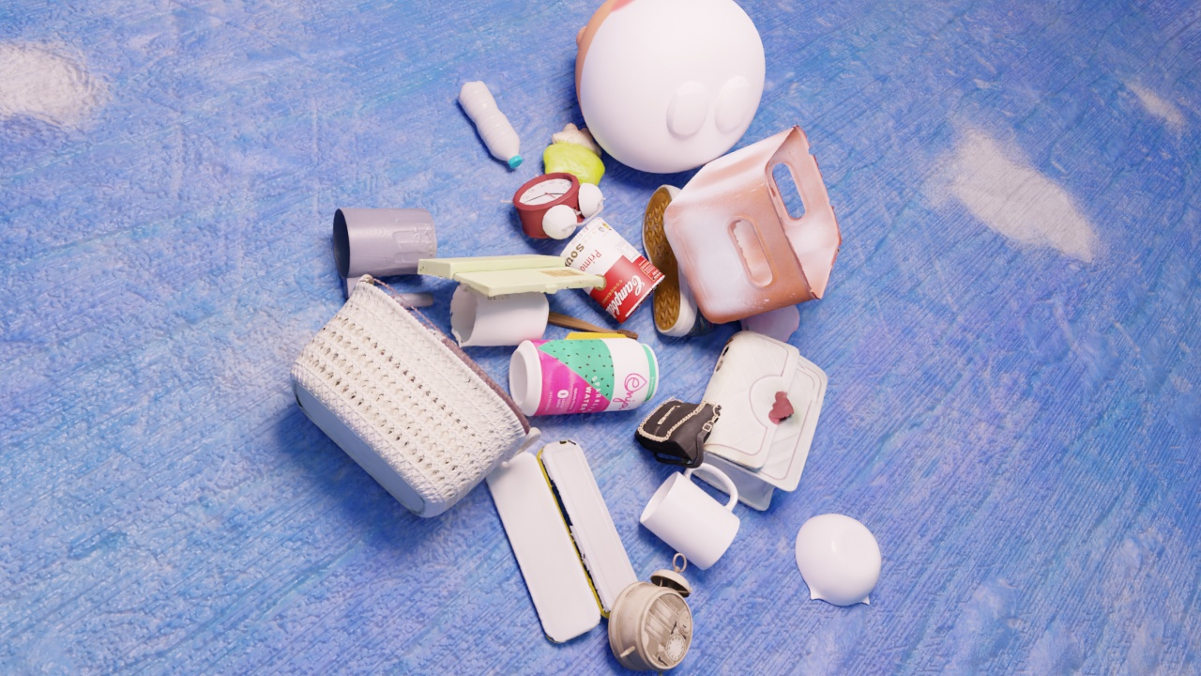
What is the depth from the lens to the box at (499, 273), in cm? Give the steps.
Edge pixels: (418, 264), (604, 284)
Real size across the line of sight ≈ 22.3 cm
Size in the image = √((604 − 418)² + (284 − 264)²) = 187 px
Focal length ≈ 860 px
Depth = focal length × real size ÷ size in the image = 860 × 22.3 ÷ 187 = 102.6 cm
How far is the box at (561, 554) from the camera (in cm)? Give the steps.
Edge pixels: (523, 451), (591, 630)
Real size across the line of sight ≈ 21.3 cm
Size in the image = √((591 − 523)² + (630 − 451)²) = 191 px
Depth = focal length × real size ÷ size in the image = 860 × 21.3 ÷ 191 = 95.9 cm
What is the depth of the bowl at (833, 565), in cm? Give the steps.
Edge pixels: (838, 514), (838, 606)
Real size across the line of sight ≈ 11.5 cm
Size in the image = 606 − 514 = 92 px
Depth = focal length × real size ÷ size in the image = 860 × 11.5 ÷ 92 = 107.5 cm
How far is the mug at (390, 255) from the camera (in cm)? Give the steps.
Edge pixels: (333, 251), (436, 251)
Real size across the line of sight ≈ 12.3 cm
Size in the image = 436 − 333 = 103 px
Depth = focal length × real size ÷ size in the image = 860 × 12.3 ÷ 103 = 102.7 cm
